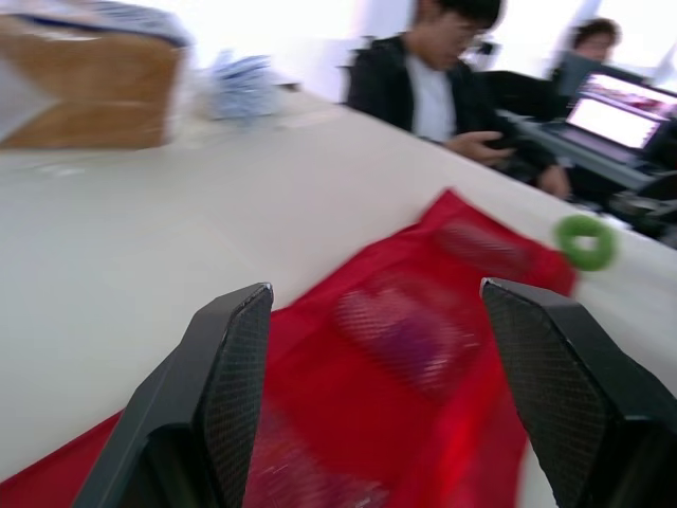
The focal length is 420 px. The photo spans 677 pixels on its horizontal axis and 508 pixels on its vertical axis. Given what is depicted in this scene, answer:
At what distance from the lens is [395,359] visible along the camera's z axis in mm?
264

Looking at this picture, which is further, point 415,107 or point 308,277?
point 415,107

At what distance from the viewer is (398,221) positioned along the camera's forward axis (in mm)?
448

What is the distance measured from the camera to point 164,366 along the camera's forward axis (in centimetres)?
6.6

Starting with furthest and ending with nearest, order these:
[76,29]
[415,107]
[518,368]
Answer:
[415,107] → [76,29] → [518,368]

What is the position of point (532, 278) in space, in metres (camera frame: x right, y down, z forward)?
(0.184, 0.024, 0.395)

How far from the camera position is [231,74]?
0.550m

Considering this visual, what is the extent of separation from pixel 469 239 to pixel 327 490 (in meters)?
0.294

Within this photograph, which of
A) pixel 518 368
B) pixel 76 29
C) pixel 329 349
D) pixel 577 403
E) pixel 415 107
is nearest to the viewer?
pixel 577 403

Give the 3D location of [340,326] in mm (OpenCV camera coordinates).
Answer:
(0, 48, 277)

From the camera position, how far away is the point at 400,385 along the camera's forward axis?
24.8 cm

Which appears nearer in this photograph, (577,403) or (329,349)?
(577,403)

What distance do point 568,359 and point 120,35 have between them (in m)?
0.477

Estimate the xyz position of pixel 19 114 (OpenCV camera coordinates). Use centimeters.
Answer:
(-29.7, -12.9, 38.2)

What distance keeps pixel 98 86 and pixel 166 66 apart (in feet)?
0.234

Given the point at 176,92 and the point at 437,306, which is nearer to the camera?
the point at 437,306

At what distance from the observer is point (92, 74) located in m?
0.403

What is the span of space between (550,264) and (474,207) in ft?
0.332

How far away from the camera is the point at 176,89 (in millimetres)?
464

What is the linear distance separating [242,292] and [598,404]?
6.9 centimetres

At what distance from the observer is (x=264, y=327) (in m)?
0.096

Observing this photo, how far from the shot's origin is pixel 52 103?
0.394m

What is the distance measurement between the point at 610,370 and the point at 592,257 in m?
0.459
